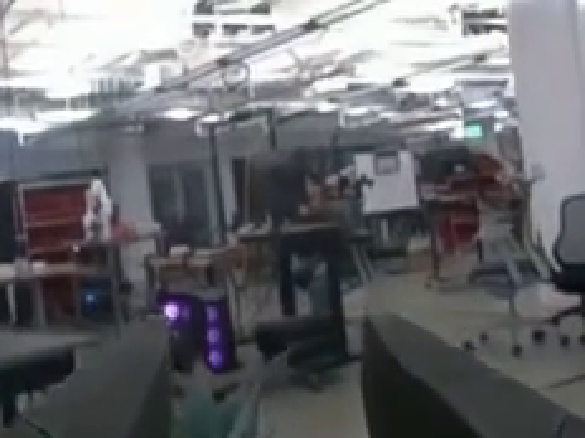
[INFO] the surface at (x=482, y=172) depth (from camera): 6.1 m.
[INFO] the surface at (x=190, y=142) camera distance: 5.6 m.
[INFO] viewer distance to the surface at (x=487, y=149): 6.2 m.
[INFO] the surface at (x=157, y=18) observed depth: 5.5 m.
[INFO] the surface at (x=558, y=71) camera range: 5.6 m.
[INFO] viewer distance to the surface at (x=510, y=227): 6.1 m.
